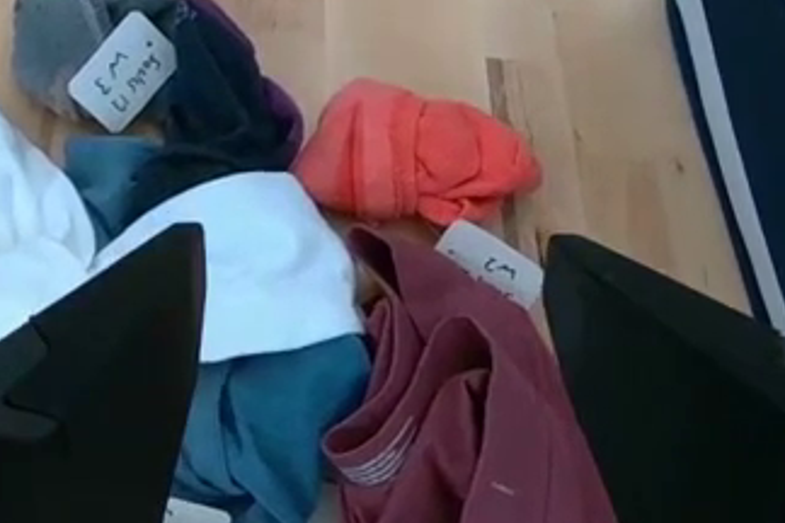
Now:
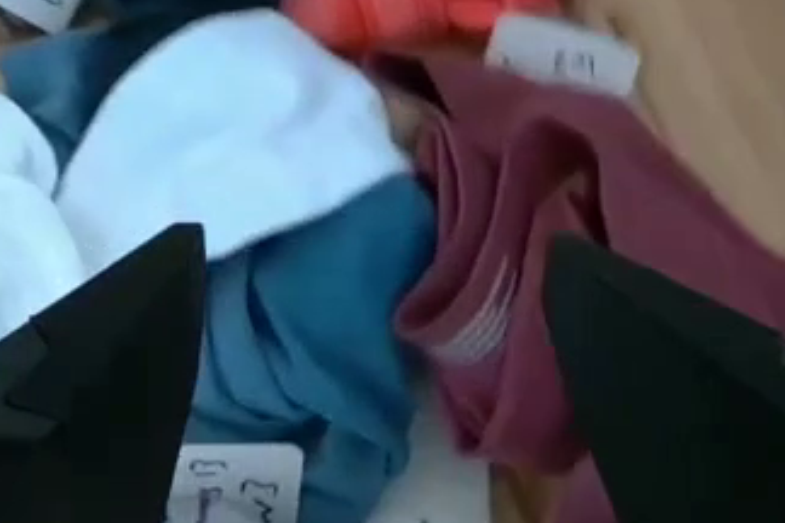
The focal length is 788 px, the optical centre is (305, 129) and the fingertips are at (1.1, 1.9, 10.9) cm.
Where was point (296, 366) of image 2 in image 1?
[245, 455]
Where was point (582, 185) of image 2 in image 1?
[477, 379]
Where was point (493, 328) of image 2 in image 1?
[390, 465]
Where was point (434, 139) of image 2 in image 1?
[384, 312]
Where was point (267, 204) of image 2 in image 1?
[252, 330]
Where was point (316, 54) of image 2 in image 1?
[314, 221]
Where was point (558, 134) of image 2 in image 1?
[471, 334]
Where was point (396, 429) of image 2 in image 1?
[301, 517]
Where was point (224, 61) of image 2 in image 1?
[249, 208]
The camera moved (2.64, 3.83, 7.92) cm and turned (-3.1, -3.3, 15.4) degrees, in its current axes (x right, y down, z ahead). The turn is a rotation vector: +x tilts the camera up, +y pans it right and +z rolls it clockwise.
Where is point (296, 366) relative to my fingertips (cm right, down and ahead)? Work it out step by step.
Same point in image 1: (245, 455)
Lens distortion: small
With the camera's turn undone = (245, 455) rotated by (3.1, 3.3, -15.4) degrees = (372, 405)
Parallax in x = 372 - 296 = 76 px
Pixels from centre = 372 - 305 = 67 px
Depth = (focal length * move right - pixels from centre * move ahead) / parallax = (788 * 2.64 - 67 * 7.92) / 76 = (2080.32 - 530.64) / 76 = 1549.68 / 76 = 20.4 cm
Right of the camera = (x - centre x) * depth / focal length = (296 - 305) * 20.4 / 788 = -0.2 cm
Down from the camera = (y - centre y) * depth / focal length = (366 - 129) * 20.4 / 788 = 6.1 cm
Offset = (right, down, depth) - fingertips = (-0.2, 6.1, 20.4) - (1.1, 1.9, 10.9) = (-1.3, 4.2, 9.5) cm
Would closing now pinch that exact spot? no
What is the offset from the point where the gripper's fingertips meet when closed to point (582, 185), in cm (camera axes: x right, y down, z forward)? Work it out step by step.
Same point in image 1: (477, 379)
Lens distortion: small
With the camera's turn undone = (477, 379) rotated by (3.1, 3.3, -15.4) degrees = (577, 277)
Parallax in y = 277 - 185 = 92 px
Pixels from centre = 277 - 129 = 148 px
Depth = (focal length * move down - pixels from centre * move ahead) / parallax = (788 * 3.83 - 148 * 7.92) / 92 = (3018.04 - 1172.16) / 92 = 1845.88 / 92 = 20.1 cm
Right of the camera = (x - centre x) * depth / focal length = (582 - 305) * 20.1 / 788 = 7.1 cm
Down from the camera = (y - centre y) * depth / focal length = (185 - 129) * 20.1 / 788 = 1.4 cm
Offset = (right, down, depth) - fingertips = (7.1, 1.4, 20.1) - (1.1, 1.9, 10.9) = (6.0, -0.5, 9.2) cm
Would closing now pinch that exact spot? no
